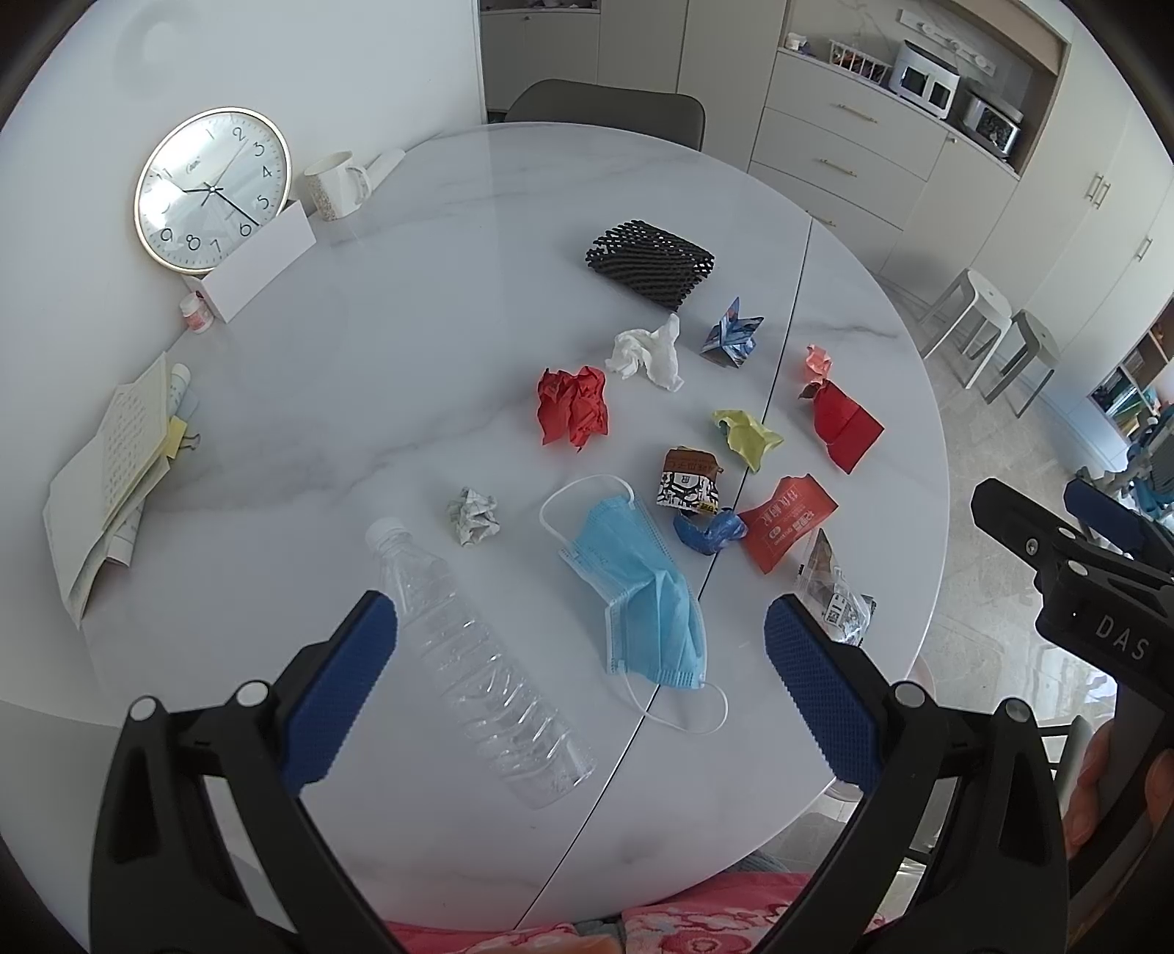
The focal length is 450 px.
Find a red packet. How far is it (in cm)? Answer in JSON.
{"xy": [785, 522], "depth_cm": 32.2}
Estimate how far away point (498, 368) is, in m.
0.420
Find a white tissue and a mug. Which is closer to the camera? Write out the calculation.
White tissue: at (649, 352), depth ~ 40.7 cm
Mug: at (334, 183), depth ~ 51.3 cm
Compare the depths: 40.7 < 51.3
Answer: white tissue
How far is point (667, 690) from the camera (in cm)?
29.5
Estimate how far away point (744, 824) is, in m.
0.245
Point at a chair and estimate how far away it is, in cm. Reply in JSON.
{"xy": [606, 111], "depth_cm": 73.6}
